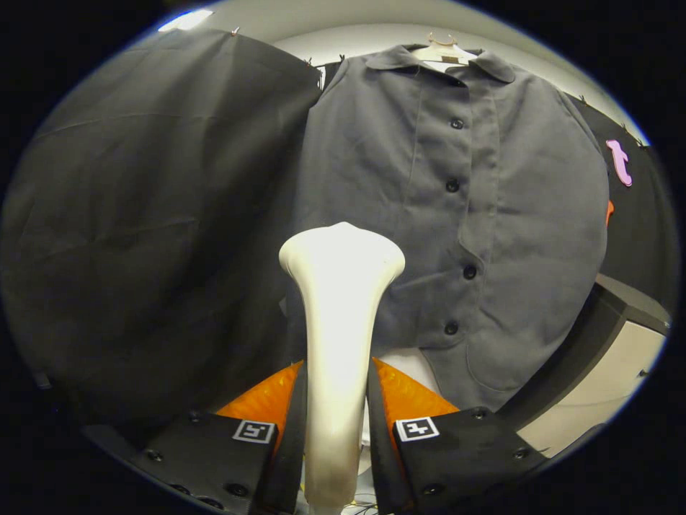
Along the viewing direction, how far away is the garment steamer @ (338, 324) in cm?
Answer: 13.0
Guess how far the soft grey shirt @ (504, 214) is from the lens. I need it in cm.
Answer: 20.4
How far does the camera sit from the spot at (337, 318) in cm?
Answer: 13.2
Compute the depth of the spot at (489, 159) in camera coordinates. I need it in cm.
Answer: 20.4
Which one's further back, the spot at (256, 223) or the spot at (162, 315)?
Answer: spot at (256, 223)
Does the spot at (156, 288) fall at a range of less than 40 cm from the camera? Write 1 for yes and 0 for no.
Answer: 0
Distance from the soft grey shirt @ (504, 214) to the spot at (489, 159) in cm?
Answer: 7.3
